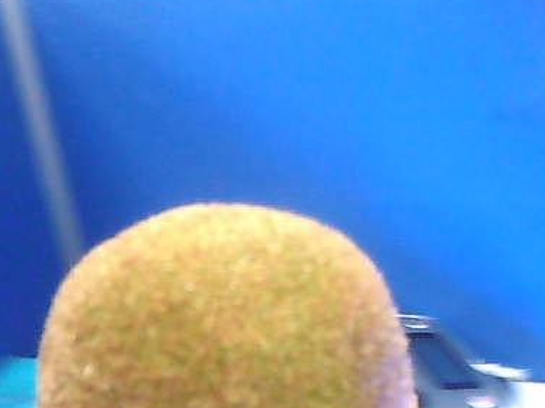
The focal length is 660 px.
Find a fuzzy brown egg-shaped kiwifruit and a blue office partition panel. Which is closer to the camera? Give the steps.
Fuzzy brown egg-shaped kiwifruit: pixel (224, 372), depth ≈ 7.5 cm
Blue office partition panel: pixel (337, 115), depth ≈ 61.3 cm
Comparison: 7.5 < 61.3
Answer: fuzzy brown egg-shaped kiwifruit
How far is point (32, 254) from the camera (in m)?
0.72
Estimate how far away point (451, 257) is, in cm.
63.0
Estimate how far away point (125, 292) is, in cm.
7.9
